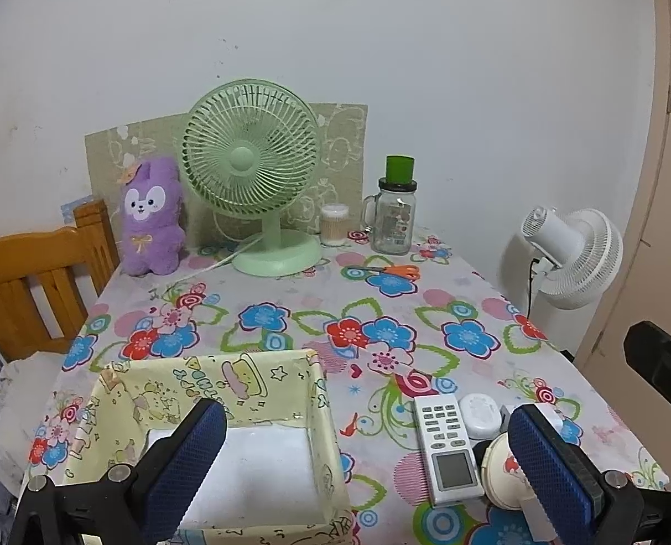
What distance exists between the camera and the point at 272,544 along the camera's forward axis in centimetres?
13.6

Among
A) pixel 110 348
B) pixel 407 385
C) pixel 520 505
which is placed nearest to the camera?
pixel 520 505

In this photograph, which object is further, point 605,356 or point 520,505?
point 605,356

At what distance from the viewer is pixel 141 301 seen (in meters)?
0.511

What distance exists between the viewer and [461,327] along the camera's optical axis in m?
0.453

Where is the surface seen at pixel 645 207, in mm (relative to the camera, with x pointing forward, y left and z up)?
(827, -1096, 272)

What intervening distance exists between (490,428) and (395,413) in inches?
3.98

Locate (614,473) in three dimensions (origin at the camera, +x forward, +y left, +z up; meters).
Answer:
(0.052, -0.070, -0.049)

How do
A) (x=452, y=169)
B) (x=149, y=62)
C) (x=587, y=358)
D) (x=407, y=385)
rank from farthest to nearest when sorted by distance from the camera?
(x=587, y=358)
(x=452, y=169)
(x=149, y=62)
(x=407, y=385)

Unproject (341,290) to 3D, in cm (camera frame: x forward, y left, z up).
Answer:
(53.9, -0.9, -2.8)

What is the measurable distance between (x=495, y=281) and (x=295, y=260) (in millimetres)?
656

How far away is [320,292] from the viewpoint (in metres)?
0.536

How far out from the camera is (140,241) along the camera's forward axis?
1.822 feet

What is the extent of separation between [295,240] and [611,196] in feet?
3.554

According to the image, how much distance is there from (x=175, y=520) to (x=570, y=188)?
113.4 cm

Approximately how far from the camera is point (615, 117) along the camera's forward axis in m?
0.737

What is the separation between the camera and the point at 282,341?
42.7 centimetres

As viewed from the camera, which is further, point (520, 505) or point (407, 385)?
point (407, 385)

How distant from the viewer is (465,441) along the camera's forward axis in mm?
267

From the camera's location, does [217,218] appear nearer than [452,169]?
Yes

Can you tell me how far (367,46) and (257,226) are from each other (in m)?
0.446

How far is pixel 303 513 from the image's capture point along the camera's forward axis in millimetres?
226

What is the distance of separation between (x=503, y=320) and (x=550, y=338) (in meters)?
0.970
